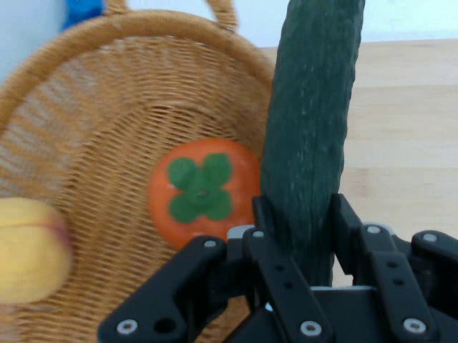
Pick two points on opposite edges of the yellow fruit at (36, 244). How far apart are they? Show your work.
True size ≈ 7.2 cm
Edge pixels: (36, 200), (36, 301)
Apparent size = 301 - 200 = 101 px
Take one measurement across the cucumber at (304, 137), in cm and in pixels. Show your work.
True size ≈ 3.3 cm
Edge pixels: (266, 133), (343, 142)
Apparent size = √((343 - 266)² + (142 - 133)²) = 78 px
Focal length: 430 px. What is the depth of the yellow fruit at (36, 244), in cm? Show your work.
Distance from the camera = focal length × true size / apparent size = 430 × 7.2 / 101 = 30.7 cm
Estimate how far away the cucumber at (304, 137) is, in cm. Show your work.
Distance from the camera = focal length × true size / apparent size = 430 × 3.3 / 78 = 18.2 cm
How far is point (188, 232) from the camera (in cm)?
27.7
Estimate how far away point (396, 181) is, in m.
0.332
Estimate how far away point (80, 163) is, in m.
0.373
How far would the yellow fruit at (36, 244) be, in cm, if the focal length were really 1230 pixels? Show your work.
Distance from the camera = focal length × true size / apparent size = 1230 × 7.2 / 101 = 87.7 cm
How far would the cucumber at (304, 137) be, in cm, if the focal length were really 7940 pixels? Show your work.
Distance from the camera = focal length × true size / apparent size = 7940 × 3.3 / 78 = 335.9 cm
